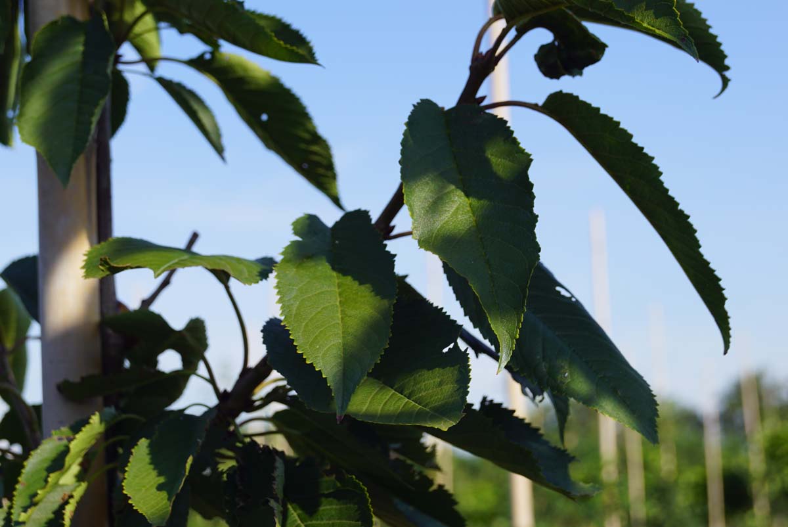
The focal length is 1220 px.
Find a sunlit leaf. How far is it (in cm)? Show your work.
Position in the image: (473, 207)
Endpoints: (433, 102), (509, 358)
Size in the image = √((509 - 433)² + (358 - 102)²) = 267 px
Real size ≈ 11.5 cm
Distance = focal length · real size / size in the image = 1220 · 11.5 / 267 = 52.5 cm
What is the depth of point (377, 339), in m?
0.518
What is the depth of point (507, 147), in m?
0.546
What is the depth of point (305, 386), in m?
0.538
